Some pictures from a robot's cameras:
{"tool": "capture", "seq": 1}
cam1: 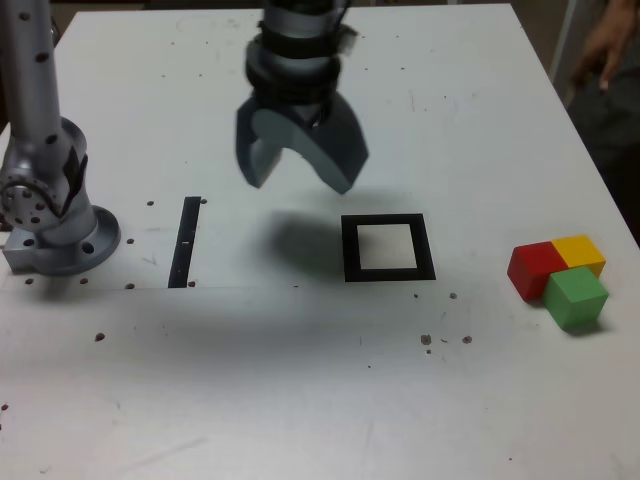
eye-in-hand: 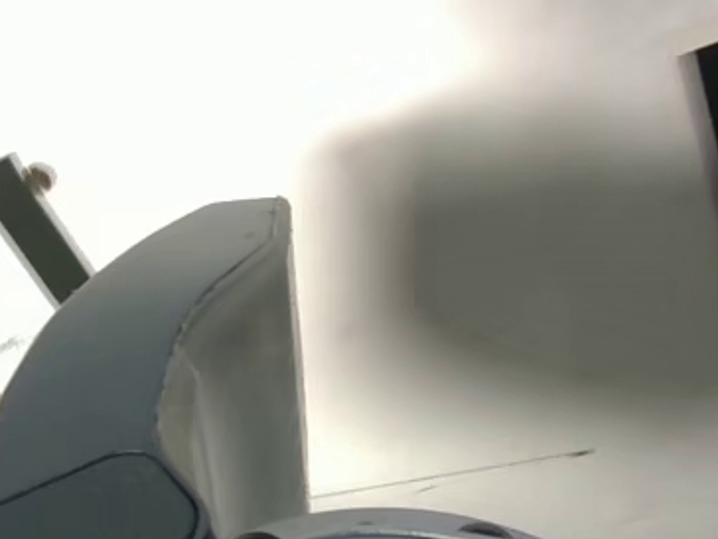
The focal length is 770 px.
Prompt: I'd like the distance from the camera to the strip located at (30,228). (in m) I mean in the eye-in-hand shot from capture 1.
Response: ~0.227 m

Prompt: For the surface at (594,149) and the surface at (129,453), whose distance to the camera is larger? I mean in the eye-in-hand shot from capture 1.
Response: The surface at (594,149)

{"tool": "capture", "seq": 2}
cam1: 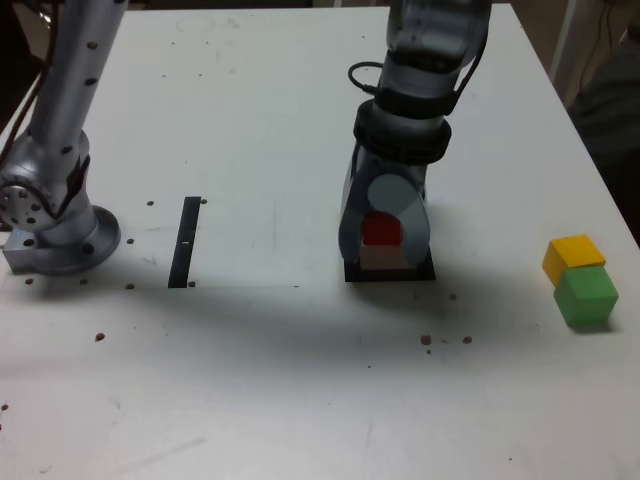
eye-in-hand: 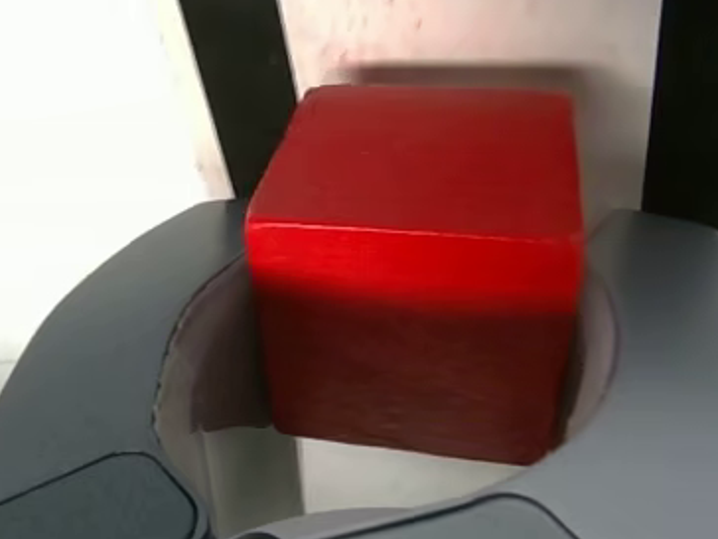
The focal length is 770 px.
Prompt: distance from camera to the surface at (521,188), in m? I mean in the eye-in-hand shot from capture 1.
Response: ~0.200 m

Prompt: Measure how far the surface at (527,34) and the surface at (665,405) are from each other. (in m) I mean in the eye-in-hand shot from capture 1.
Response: ~0.116 m

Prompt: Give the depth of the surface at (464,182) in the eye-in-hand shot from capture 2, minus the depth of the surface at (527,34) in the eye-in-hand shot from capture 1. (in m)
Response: -0.081 m

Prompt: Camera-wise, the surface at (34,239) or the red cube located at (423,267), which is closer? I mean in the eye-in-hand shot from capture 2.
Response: The red cube located at (423,267)

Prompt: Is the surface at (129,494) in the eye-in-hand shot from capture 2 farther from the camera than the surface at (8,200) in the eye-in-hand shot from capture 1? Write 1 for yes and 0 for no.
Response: 0

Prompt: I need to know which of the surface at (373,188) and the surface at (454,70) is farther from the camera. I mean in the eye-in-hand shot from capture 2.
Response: The surface at (454,70)

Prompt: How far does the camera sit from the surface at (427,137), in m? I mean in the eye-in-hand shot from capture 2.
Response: ~0.108 m

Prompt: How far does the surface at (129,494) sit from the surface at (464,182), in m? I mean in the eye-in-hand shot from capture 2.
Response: ~0.055 m

